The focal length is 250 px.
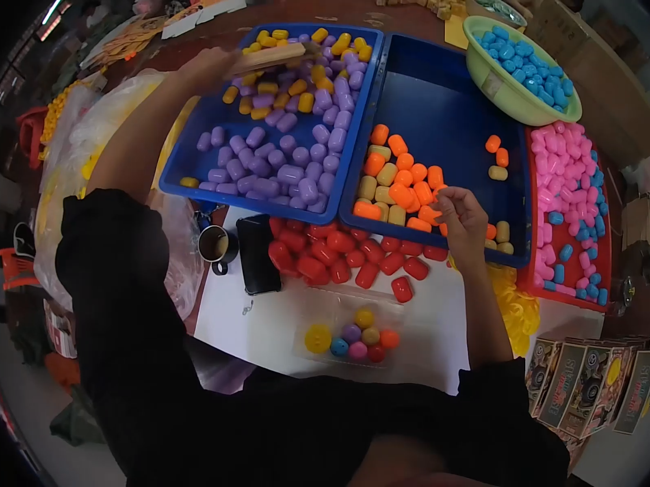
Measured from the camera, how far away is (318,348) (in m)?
0.37

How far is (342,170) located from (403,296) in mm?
239

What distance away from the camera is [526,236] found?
359 millimetres

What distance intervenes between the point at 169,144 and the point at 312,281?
1.360 feet

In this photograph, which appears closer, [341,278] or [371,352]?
[371,352]

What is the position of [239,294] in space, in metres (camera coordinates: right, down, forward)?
(-0.165, 0.097, 0.455)

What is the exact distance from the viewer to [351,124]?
1.404 ft

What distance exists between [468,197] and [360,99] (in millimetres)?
296

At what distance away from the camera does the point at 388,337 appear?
36.8 cm

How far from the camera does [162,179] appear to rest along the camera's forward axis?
0.43 m

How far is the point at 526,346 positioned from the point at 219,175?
753 mm

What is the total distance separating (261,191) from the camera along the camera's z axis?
43.3 cm

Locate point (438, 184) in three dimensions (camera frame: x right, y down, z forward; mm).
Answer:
(217, -115, 436)

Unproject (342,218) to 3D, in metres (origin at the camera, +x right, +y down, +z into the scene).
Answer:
(0.027, -0.039, 0.387)

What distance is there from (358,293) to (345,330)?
0.07 metres

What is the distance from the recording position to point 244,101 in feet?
1.64

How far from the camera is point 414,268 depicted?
1.381ft

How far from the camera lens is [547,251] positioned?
394mm

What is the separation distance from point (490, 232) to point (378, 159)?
0.27 m

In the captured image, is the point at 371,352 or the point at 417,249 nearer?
the point at 371,352
